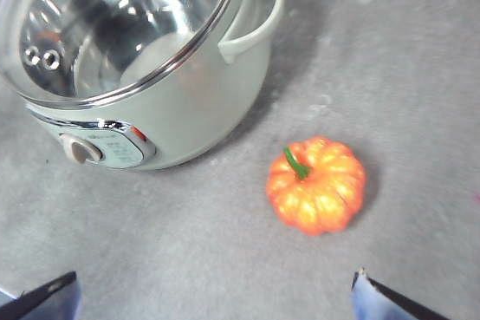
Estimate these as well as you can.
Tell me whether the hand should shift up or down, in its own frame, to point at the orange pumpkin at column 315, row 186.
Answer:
To aim directly at the orange pumpkin at column 315, row 186, the end effector must shift, in its own frame, down.
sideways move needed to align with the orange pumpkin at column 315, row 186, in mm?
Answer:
The lateral shift required before the jaws line up with the orange pumpkin at column 315, row 186 is 80 millimeters to the right.
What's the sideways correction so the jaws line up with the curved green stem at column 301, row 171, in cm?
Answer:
Lining my fingers up with the curved green stem at column 301, row 171 takes a sideways move of 6.9 centimeters to the right.
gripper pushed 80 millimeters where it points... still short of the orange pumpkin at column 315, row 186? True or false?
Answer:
true
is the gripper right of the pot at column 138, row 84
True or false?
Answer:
true
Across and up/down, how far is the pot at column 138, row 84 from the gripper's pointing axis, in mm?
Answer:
To line the gripper up with the pot at column 138, row 84 in its own frame, it should move 58 millimeters to the left and 52 millimeters up.
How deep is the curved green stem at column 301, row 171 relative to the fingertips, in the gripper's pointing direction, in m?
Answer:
Depth-wise, along the approach, the curved green stem at column 301, row 171 lies in front of the fingers by 0.188 meters.
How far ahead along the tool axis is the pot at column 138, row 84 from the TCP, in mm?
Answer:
The approach-axis offset between the TCP and the pot at column 138, row 84 is 187 millimeters.
